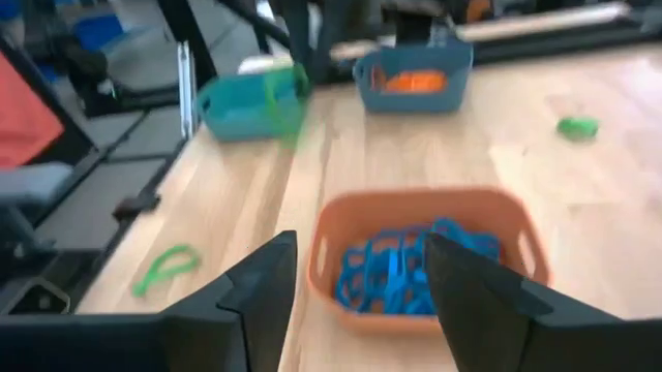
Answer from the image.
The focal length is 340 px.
Along the camera's viewing axis, point x=125, y=192 is 187 cm out.
As far as I can tell, point x=353, y=243 is 30 cm from the camera.
Point x=306, y=44 sits 25 cm from the camera.
The distance between the camera and point x=350, y=132 comes out to 46 cm.
In camera coordinates, point x=260, y=180 has a depth of 42 cm.
Between point x=474, y=316 and point x=362, y=284, the lens is nearest to point x=474, y=316.
Point x=260, y=180 lies at a distance from point x=353, y=243 of about 17 cm.
